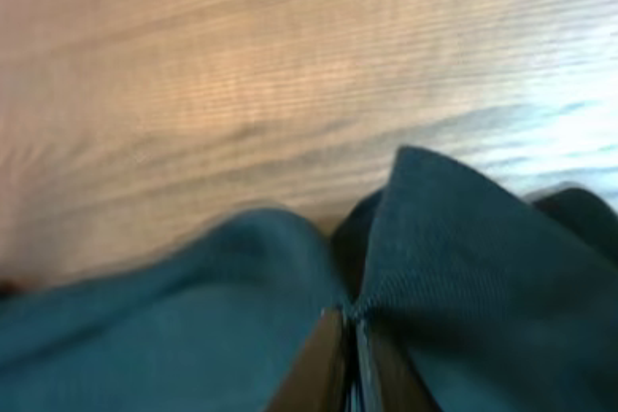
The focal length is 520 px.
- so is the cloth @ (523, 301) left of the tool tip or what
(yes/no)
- No
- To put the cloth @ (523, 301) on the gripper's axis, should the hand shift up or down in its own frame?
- Down
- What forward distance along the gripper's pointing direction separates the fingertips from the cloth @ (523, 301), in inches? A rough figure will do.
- Approx. 4 inches
